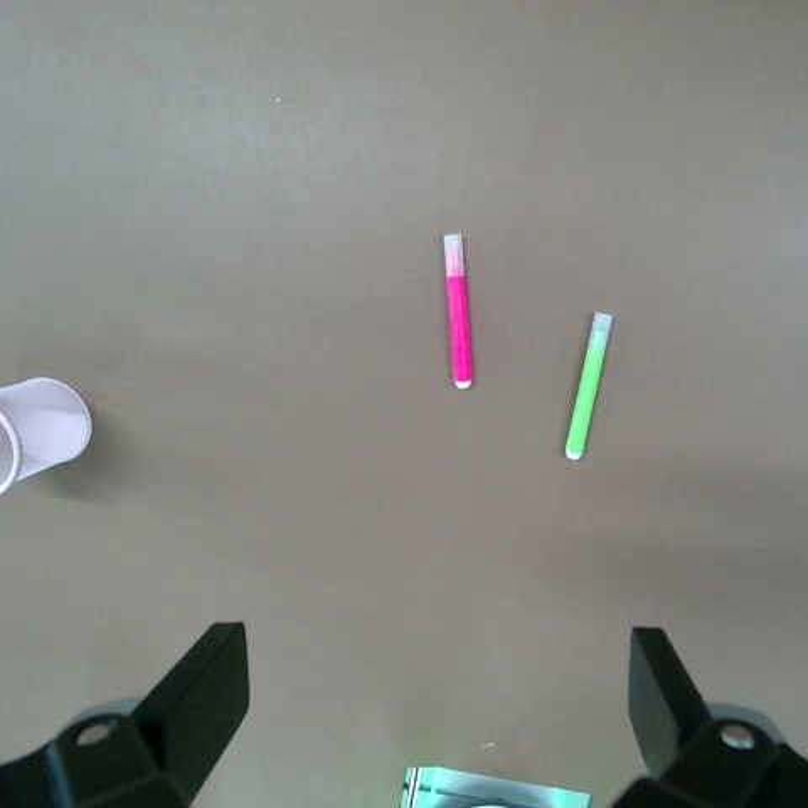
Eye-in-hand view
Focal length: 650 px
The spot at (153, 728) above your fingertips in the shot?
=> no
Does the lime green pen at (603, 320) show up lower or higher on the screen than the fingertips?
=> higher
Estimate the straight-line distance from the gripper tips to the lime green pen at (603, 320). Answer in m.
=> 0.429 m
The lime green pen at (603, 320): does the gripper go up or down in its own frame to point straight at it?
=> up
